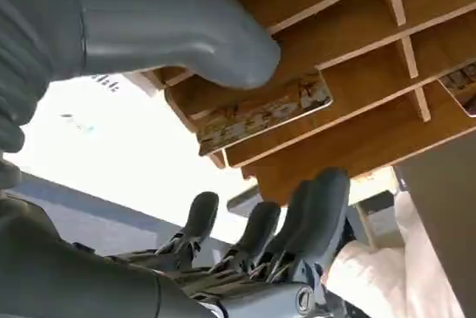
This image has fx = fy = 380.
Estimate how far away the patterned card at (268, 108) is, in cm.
16.0
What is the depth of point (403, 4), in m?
0.152
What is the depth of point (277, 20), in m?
0.142
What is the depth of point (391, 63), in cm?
17.7
